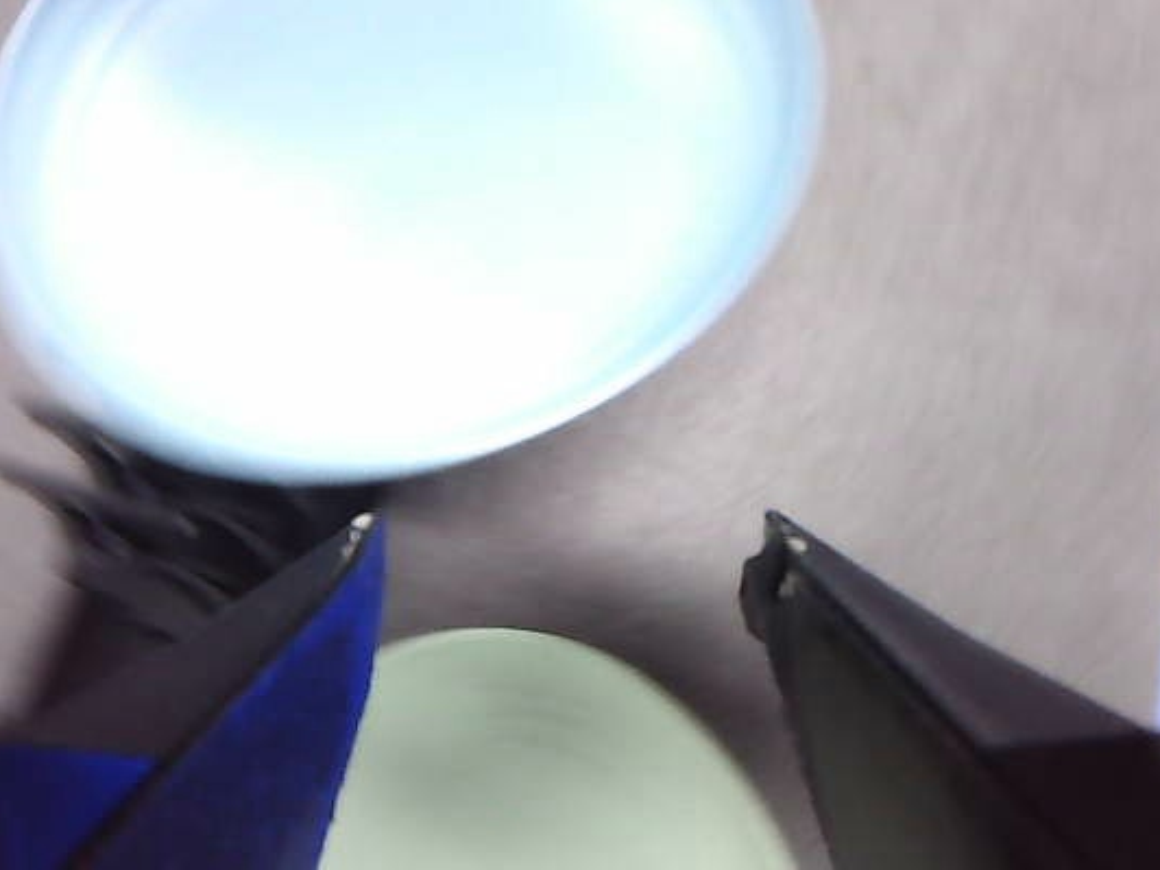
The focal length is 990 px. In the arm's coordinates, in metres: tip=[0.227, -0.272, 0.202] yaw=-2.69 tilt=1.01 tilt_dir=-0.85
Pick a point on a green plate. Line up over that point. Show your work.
Green plate: pixel (515, 748)
Spot straight below the gripper: (836, 794)
Offset right in the picture ≈ -0.096 m
Offset up in the picture ≈ 0.020 m
Picture right, in the arm's axes = (cos(yaw), sin(yaw)) = (cos(-2.69), sin(-2.69)) = (-0.900, -0.436)
Picture up, in the arm's axes = (-sin(yaw), cos(yaw)) = (0.436, -0.900)
Move = offset right × picture right + offset up × picture up = -0.096 × (-0.900, -0.436) + 0.020 × (0.436, -0.900) = (0.095, 0.024) m
Target = tip + move = (0.227, -0.272) + (0.095, 0.024) = (0.322, -0.248) m
Distance to move = √(0.095² + 0.024²) = 0.098 m
Lined up before the move (within 0.02 m)? 0.098 ≥ 0.02, so no
